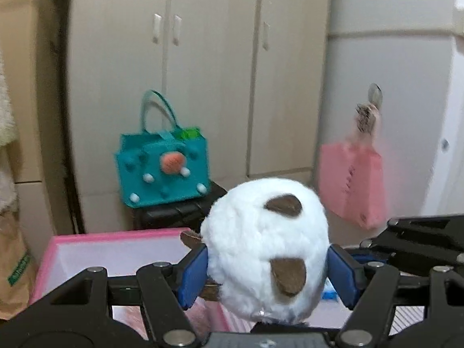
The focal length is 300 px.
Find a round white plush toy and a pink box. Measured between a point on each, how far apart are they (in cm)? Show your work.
Round white plush toy: at (262, 246), depth ≈ 13.6 cm
Pink box: at (117, 250), depth ≈ 37.5 cm
Difference across the image ≈ 21.5 cm
Depth difference = 37.5 − 13.6 = 23.9 cm
Straight-line distance = √(difference across the image² + depth difference²) = √(21.5² + 23.9²) = 32.1 cm
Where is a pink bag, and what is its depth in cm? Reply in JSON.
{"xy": [356, 185], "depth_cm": 108.0}
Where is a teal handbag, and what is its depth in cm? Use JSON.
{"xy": [163, 169], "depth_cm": 89.0}
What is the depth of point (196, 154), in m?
0.952
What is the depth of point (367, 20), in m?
1.024
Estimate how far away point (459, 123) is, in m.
0.802
